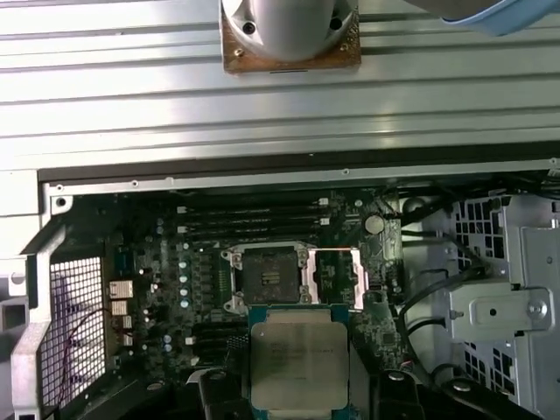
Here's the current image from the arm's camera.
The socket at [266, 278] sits 36.9 cm from the camera.
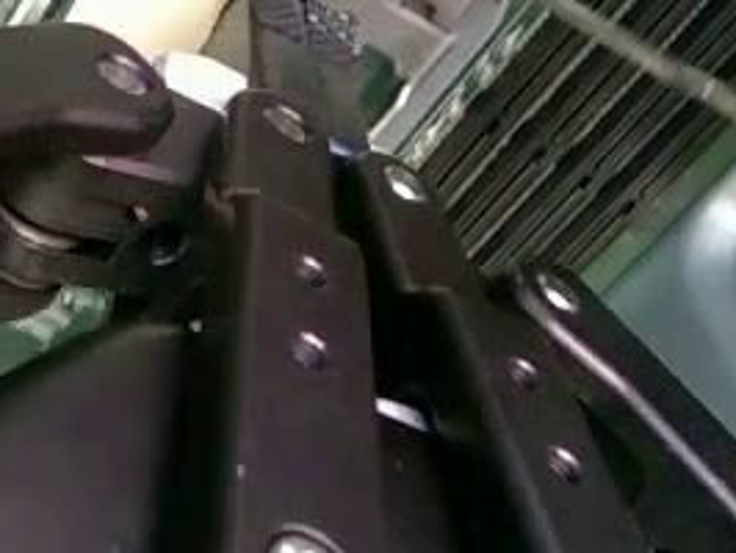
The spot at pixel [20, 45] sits 10.4 cm from the camera.
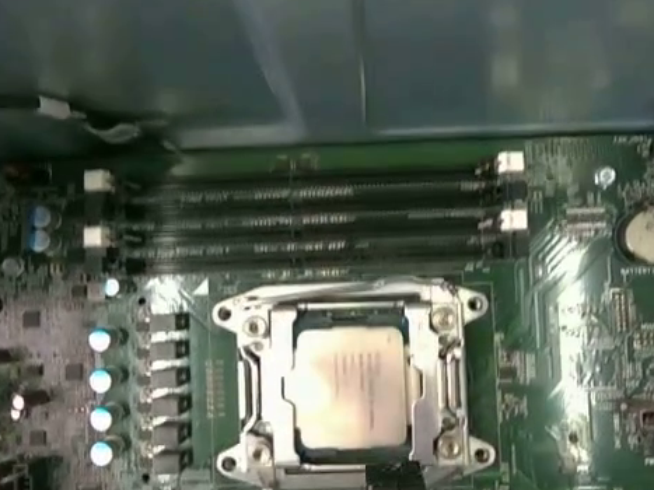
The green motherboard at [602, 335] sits 20.0 cm from the camera.
